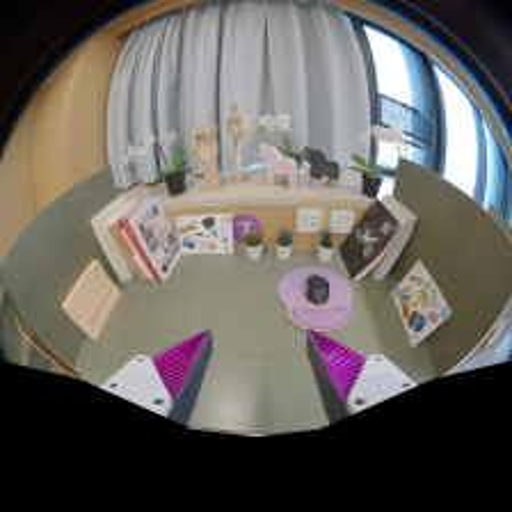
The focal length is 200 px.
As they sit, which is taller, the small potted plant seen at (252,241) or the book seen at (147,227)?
the book
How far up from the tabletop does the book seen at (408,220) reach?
approx. 23.7 centimetres
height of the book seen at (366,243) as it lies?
approx. 20.2 centimetres
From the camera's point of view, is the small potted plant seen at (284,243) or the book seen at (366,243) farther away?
the small potted plant
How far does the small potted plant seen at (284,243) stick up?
approx. 9.0 centimetres
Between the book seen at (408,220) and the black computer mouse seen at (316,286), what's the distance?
approx. 34.5 centimetres
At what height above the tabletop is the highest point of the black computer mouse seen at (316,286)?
approx. 5.0 centimetres
